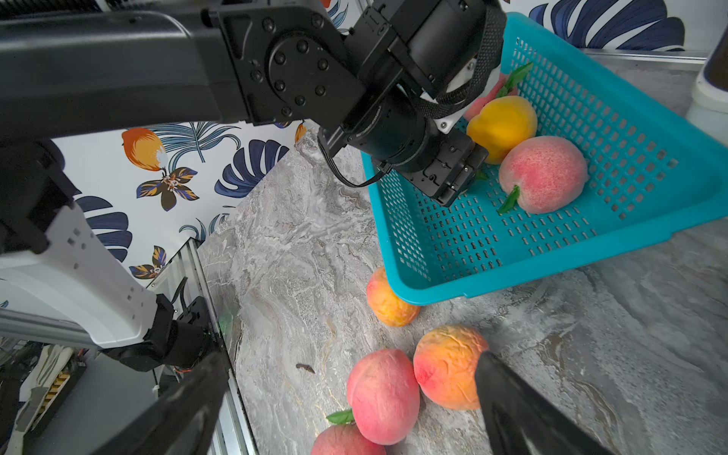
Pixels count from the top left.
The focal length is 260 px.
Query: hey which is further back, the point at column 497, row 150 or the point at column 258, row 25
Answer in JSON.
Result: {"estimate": "point at column 497, row 150"}
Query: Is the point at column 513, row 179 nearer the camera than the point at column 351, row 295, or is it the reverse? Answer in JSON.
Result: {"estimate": "point at column 513, row 179"}
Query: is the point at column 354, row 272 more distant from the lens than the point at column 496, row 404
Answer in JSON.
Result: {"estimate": true}
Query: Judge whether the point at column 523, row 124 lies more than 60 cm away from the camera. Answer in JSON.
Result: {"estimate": false}
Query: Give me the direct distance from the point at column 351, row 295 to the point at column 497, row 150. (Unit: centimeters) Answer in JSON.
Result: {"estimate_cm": 27.2}
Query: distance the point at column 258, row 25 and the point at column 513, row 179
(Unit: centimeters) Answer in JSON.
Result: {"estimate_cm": 28.8}
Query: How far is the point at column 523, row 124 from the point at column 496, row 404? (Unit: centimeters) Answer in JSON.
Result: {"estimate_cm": 32.4}
